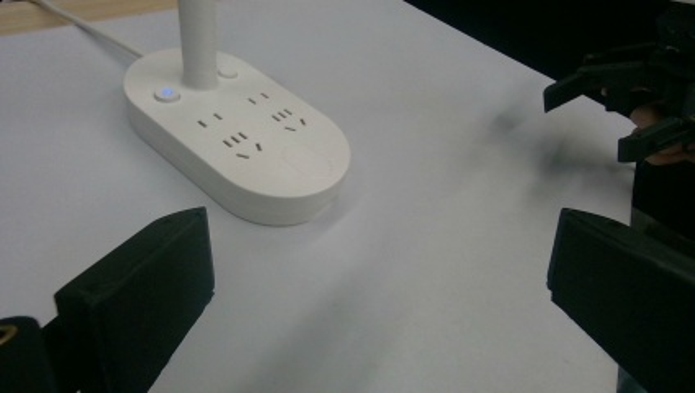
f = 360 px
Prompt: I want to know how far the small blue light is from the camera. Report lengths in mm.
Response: Maybe 241 mm.

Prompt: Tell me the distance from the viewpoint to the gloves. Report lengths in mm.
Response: I can't tell, because I don't see any gloves.

